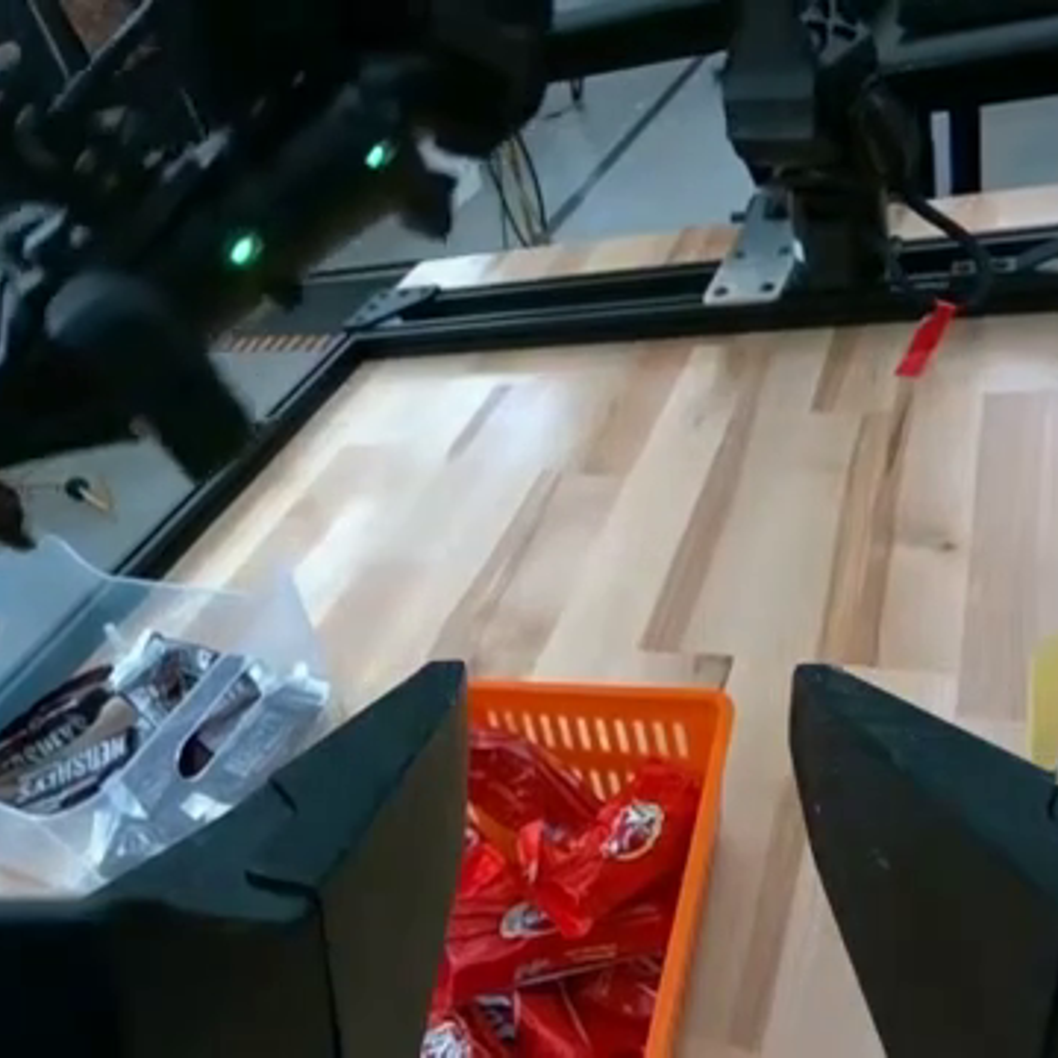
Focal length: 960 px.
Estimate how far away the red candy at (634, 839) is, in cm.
30.1
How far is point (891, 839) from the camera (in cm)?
8.2
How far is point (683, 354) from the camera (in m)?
0.618
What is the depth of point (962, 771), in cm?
7.8
